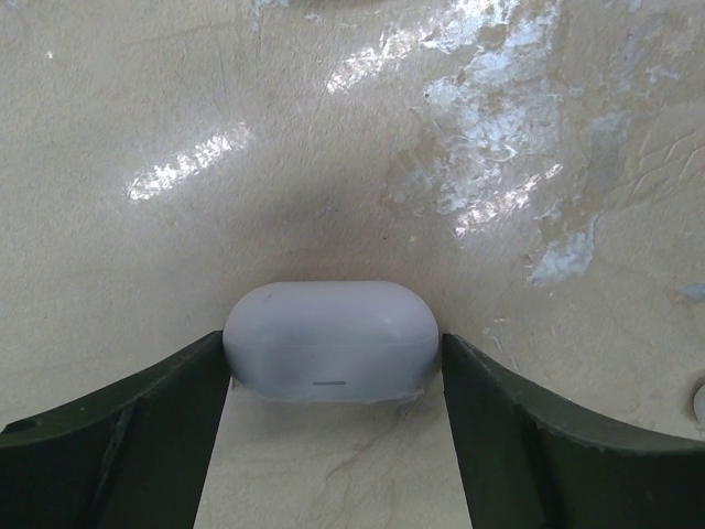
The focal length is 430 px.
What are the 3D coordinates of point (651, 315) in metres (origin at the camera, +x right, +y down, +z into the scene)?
(0.102, 0.017, 0.149)

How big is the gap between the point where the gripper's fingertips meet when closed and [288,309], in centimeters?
2.8

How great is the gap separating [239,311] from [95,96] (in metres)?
0.078

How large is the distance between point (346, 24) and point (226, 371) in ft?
0.362

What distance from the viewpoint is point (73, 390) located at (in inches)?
6.24

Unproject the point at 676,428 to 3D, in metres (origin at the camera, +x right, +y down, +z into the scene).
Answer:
(0.122, 0.061, 0.163)

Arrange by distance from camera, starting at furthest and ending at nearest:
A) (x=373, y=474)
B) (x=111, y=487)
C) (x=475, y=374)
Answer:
1. (x=373, y=474)
2. (x=475, y=374)
3. (x=111, y=487)

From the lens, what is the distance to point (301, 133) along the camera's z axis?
0.131 m

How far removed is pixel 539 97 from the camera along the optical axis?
0.127m

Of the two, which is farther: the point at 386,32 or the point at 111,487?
the point at 386,32

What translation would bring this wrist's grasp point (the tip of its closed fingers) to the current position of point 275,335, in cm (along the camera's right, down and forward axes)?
(-1.6, -0.5, -2.4)

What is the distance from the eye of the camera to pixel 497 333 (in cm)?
15.1

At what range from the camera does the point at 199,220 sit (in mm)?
139

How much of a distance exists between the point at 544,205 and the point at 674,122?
4.5 cm

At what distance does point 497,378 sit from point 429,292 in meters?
0.052

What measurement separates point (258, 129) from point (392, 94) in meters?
0.042

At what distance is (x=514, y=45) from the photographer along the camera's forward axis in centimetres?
12.3

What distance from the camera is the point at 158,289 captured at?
0.146 meters

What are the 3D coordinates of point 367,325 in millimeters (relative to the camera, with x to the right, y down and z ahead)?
(2, 17, 125)

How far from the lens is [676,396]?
0.520 feet

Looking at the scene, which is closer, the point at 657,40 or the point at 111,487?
the point at 111,487

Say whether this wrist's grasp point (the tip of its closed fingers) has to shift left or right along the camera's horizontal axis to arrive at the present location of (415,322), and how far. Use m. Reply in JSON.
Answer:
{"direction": "right", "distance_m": 0.025}

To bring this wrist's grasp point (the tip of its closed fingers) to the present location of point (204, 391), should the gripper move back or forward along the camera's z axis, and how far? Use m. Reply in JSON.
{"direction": "back", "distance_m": 0.031}

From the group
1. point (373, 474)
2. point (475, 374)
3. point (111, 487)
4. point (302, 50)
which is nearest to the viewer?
point (111, 487)

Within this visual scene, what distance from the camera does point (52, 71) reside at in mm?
125

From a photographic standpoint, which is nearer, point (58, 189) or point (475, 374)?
point (475, 374)

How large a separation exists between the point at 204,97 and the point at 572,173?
0.379 feet
